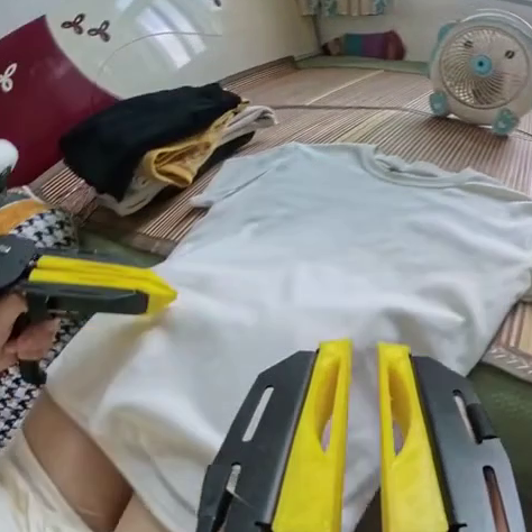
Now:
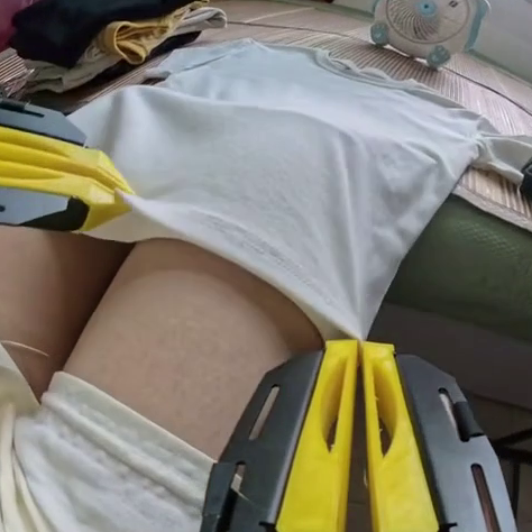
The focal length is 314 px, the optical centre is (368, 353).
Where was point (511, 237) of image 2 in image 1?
out of view
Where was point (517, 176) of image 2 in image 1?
out of view
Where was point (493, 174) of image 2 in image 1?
out of view
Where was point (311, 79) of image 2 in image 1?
[350, 194]
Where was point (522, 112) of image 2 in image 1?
out of view
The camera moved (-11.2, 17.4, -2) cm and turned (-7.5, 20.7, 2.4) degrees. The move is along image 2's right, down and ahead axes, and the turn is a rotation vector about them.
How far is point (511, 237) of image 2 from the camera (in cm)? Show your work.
In image 1: out of view, so can't triangulate
Estimated depth ≈ 39.8 cm
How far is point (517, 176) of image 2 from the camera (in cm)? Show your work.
In image 1: out of view, so can't triangulate
Estimated depth ≈ 43.8 cm
